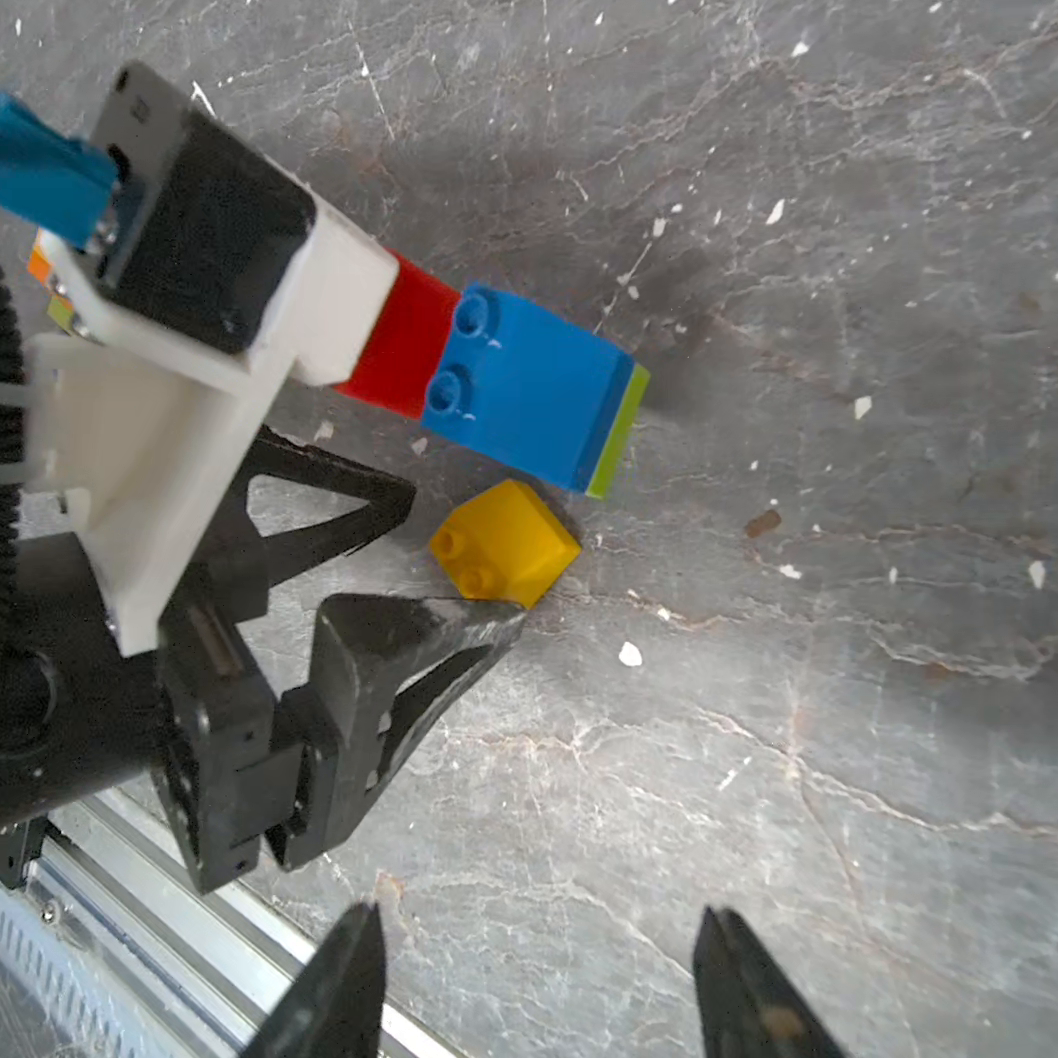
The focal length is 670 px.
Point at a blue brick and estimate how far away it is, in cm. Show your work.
Location: (527, 389)
Edge pixels: (444, 353), (613, 422)
Size in the image = √((613 - 444)² + (422 - 353)²) = 183 px
Actual size ≈ 4.3 cm
Distance from the camera = focal length × actual size / size in the image = 670 × 4.3 / 183 = 15.7 cm
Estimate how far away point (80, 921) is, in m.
0.357
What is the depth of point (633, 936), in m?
0.218
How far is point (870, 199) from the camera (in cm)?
19.5
